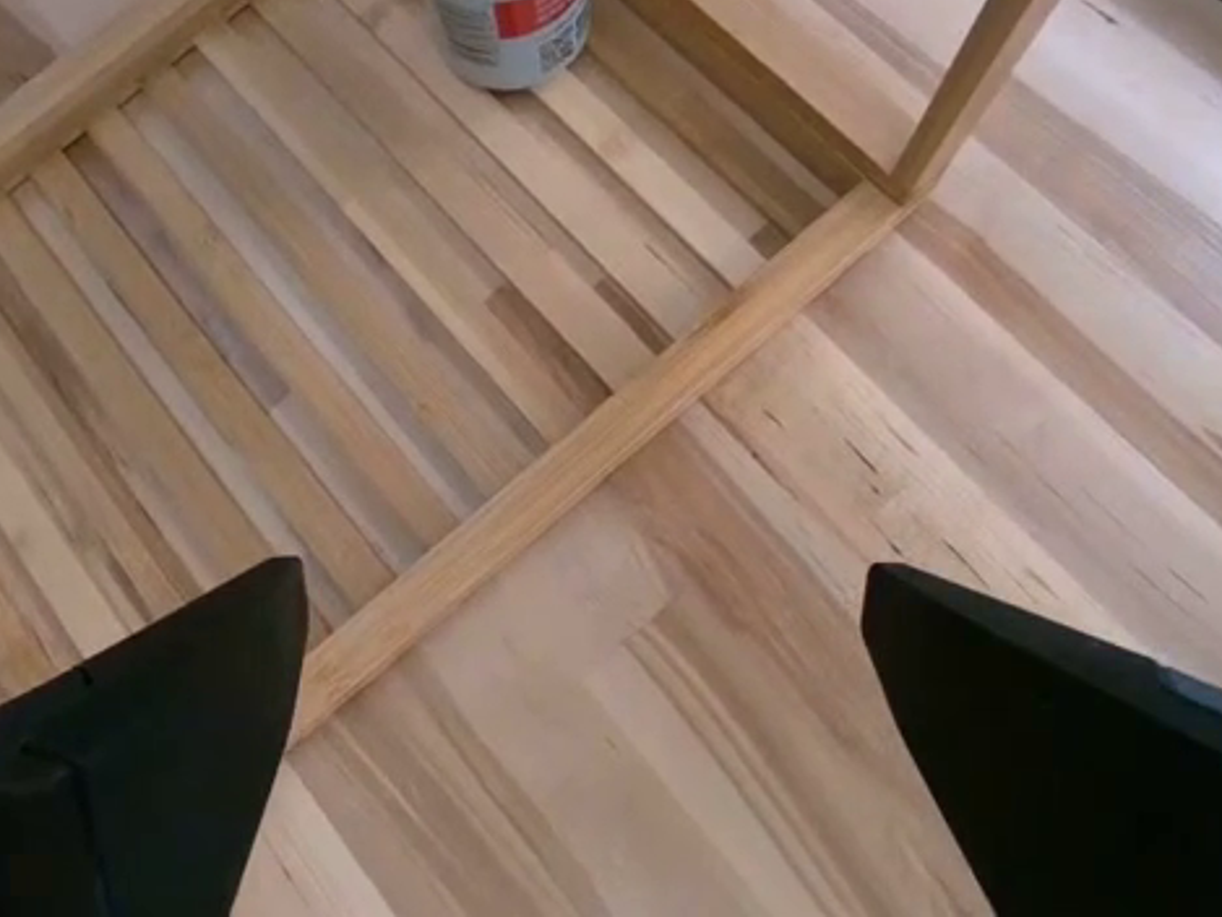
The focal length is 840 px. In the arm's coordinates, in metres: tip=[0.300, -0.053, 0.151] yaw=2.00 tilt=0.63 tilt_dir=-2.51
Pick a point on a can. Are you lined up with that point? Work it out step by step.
Can: at (514, 22)
Going straight down, the gripper lands at: (636, 635)
Offset right in the picture ≈ -0.032 m
Offset up in the picture ≈ 0.192 m
Picture right, in the arm's axes = (cos(yaw), sin(yaw)) = (cos(2.00), sin(2.00)) = (-0.416, 0.909)
Picture up, in the arm's axes = (-sin(yaw), cos(yaw)) = (-0.909, -0.416)
Move = offset right · picture right + offset up · picture up = -0.032 · (-0.416, 0.909) + 0.192 · (-0.909, -0.416) = (-0.161, -0.109) m
Target = tip + move = (0.300, -0.053) + (-0.161, -0.109) = (0.139, -0.162) m
Distance to move = √((-0.161)² + (-0.109)²) = 0.194 m
Lined up (within 0.02 m)? 0.194 ≥ 0.02, so no
